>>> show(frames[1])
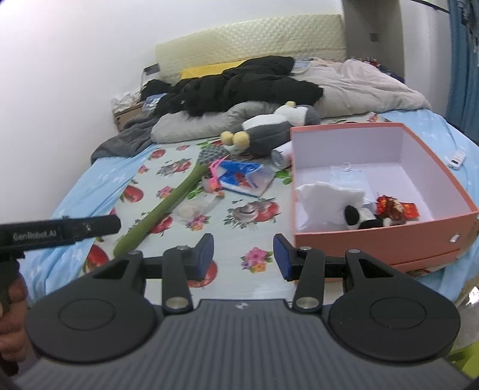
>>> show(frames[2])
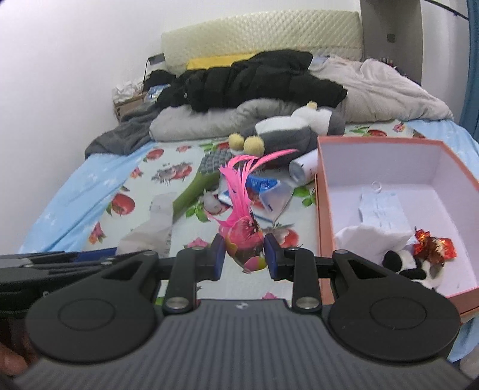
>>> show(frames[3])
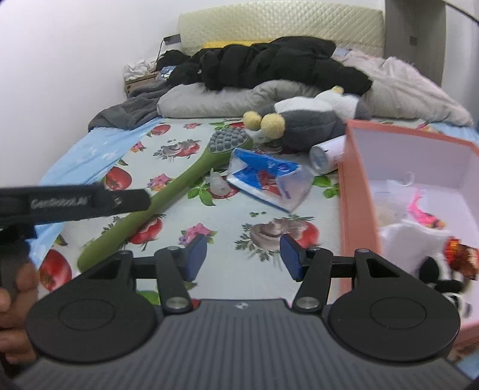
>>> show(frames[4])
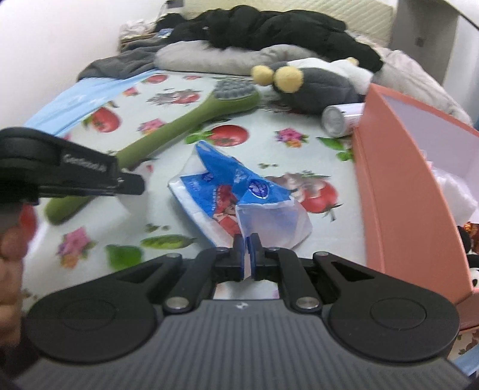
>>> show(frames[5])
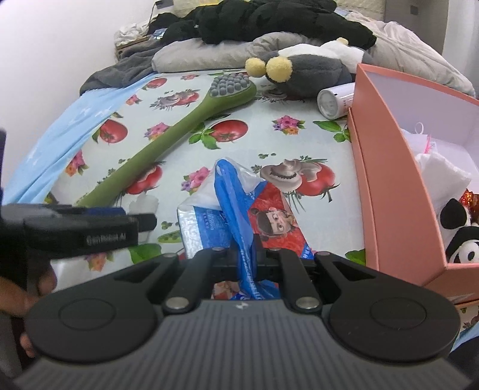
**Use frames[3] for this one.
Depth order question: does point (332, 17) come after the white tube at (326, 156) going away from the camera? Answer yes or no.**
yes

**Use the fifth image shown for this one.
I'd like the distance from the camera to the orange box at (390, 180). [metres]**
0.173m

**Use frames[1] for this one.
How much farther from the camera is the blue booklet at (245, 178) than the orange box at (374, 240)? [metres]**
0.311m

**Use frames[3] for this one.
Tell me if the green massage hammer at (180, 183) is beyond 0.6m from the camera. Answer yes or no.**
no

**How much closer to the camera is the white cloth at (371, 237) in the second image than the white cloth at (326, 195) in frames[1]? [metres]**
0.106m

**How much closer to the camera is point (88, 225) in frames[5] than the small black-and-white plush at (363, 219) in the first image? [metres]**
0.214m

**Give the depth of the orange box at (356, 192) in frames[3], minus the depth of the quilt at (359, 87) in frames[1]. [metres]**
-0.607m

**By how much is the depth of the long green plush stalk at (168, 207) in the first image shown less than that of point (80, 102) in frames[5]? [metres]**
0.111m

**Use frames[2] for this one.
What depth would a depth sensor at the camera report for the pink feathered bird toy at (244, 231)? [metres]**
0.145m

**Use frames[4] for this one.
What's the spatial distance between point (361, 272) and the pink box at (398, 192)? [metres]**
0.140m

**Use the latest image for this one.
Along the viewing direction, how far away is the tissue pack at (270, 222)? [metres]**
0.160m

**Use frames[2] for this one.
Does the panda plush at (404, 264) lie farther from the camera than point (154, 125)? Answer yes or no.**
no

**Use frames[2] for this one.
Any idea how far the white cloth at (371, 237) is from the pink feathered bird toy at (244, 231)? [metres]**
0.182m

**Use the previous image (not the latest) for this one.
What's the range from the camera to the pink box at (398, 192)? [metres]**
0.171m

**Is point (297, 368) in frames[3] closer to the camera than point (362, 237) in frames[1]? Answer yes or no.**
yes

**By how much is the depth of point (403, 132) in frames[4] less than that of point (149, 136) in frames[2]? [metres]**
0.661m

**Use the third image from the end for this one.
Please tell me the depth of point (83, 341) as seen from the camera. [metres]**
0.036m

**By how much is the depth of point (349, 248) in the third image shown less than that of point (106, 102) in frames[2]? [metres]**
1.314m

